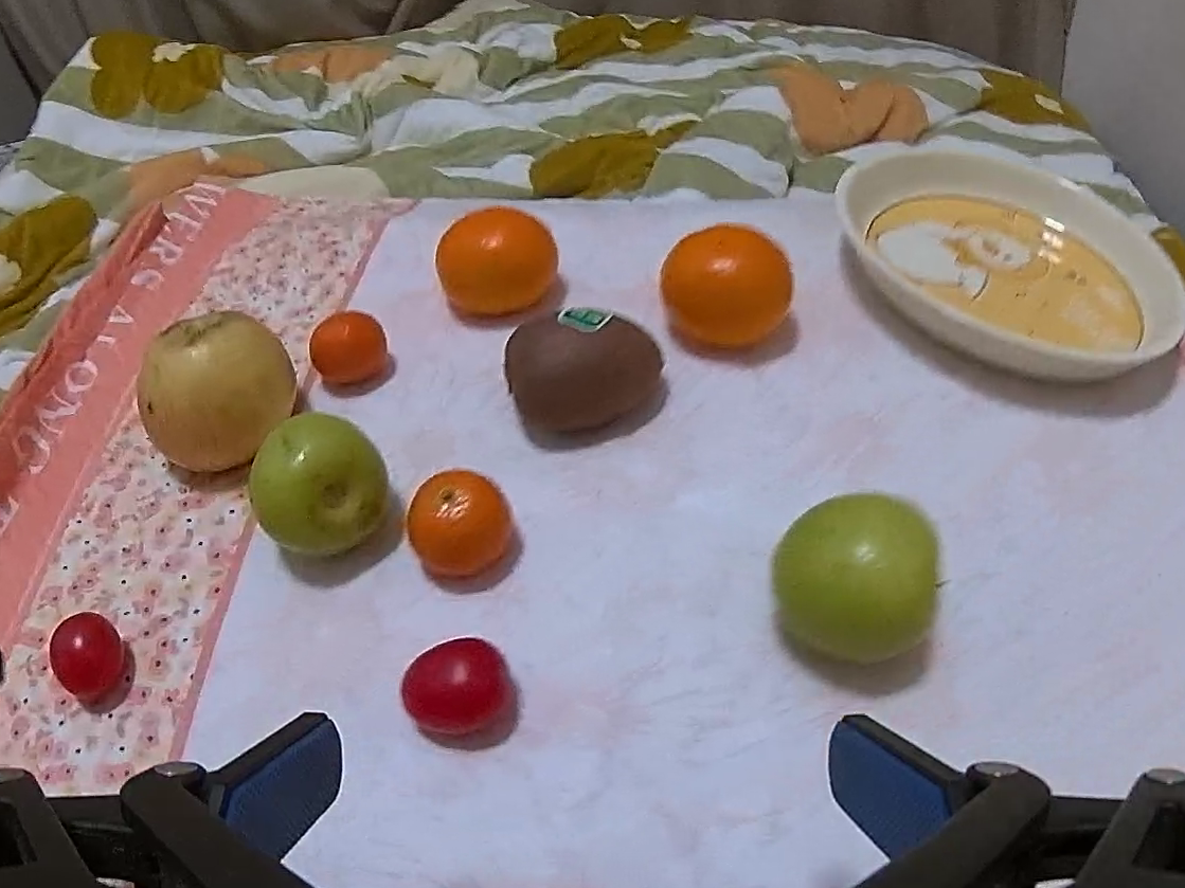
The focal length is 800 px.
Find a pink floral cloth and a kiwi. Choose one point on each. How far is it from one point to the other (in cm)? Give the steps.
Pink floral cloth: pixel (1046, 562), depth ≈ 26.5 cm
Kiwi: pixel (582, 374), depth ≈ 29.9 cm
Offset across the image ≈ 19.1 cm
Depth offset = 29.9 − 26.5 = 3.4 cm
Total distance = √(offset across the image² + depth offset²) = √(19.1² + 3.4²) = 19.4 cm
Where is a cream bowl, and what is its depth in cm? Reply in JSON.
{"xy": [1009, 266], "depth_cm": 37.2}
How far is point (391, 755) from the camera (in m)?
0.24
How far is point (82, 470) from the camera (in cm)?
34.0
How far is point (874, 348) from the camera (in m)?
0.34
